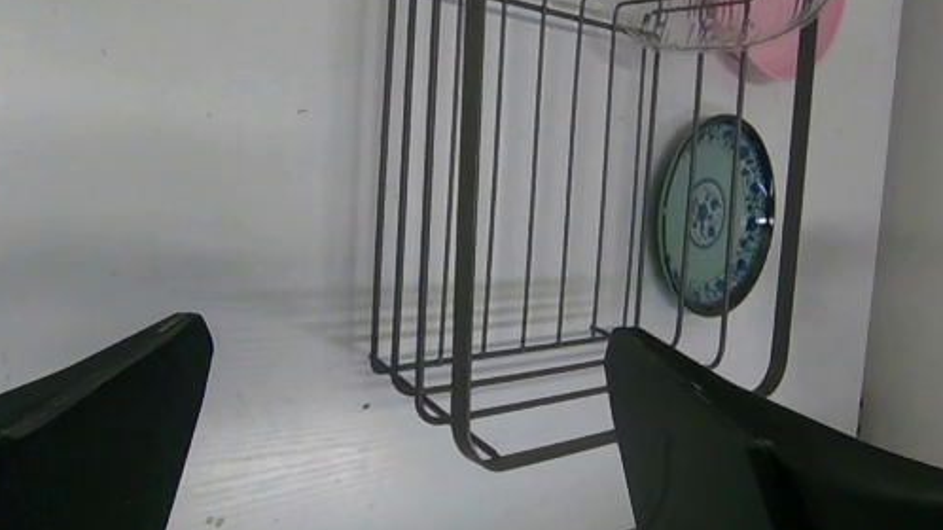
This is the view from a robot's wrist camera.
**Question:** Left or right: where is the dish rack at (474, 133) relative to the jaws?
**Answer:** right

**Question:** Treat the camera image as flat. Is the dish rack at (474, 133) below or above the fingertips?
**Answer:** above

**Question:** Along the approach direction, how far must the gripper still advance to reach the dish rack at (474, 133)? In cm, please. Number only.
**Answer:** 12.7

